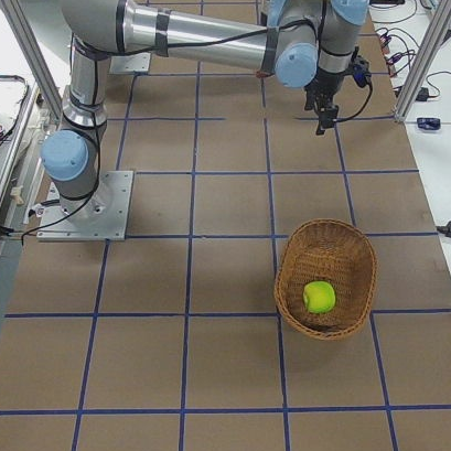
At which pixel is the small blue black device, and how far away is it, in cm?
(422, 122), 149.6 cm
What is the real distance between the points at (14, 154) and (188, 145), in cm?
138.8
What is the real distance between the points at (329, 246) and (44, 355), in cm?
80.5
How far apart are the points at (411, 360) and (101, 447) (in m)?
0.764
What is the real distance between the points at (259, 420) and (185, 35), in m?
0.816
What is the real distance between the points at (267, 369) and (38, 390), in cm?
55.6
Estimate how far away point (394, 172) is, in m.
1.299
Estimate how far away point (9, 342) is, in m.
1.028
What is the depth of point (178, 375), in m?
0.986
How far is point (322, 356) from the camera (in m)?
1.005
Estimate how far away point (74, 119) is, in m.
1.068
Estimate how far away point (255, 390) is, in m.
0.969
